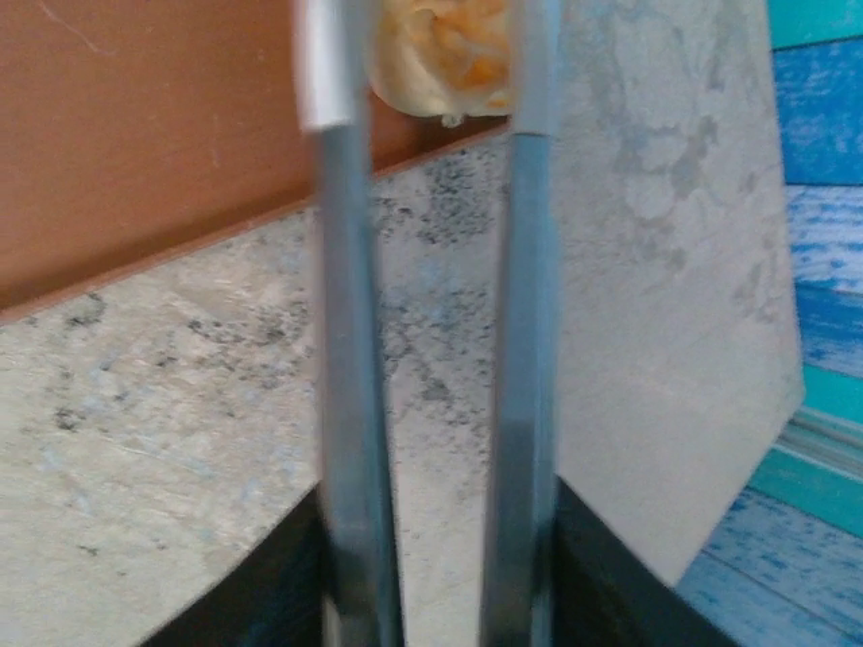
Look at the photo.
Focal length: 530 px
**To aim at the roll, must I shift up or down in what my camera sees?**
up

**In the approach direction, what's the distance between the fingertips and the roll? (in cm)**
8.8 cm

